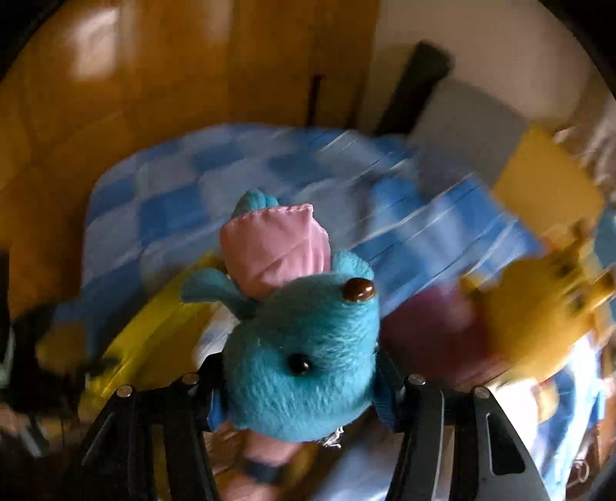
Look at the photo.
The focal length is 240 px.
> Estimate the camera's range to the surface at [464, 103].
It's 20.7 inches away.
> distance camera the surface at [332, 416]
3.0 inches.
> At what distance from the camera does the surface at [306, 413] appear?
Roughly 2.9 inches.
> Let me know whether the surface at [241, 260] is farther from the camera than 1.8 inches. Answer yes or no.
Yes
